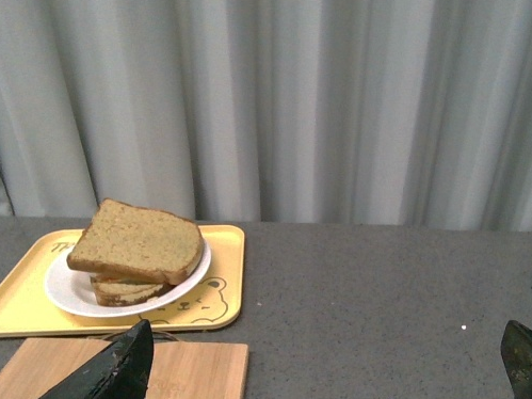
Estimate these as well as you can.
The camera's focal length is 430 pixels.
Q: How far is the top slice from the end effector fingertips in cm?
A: 44.7
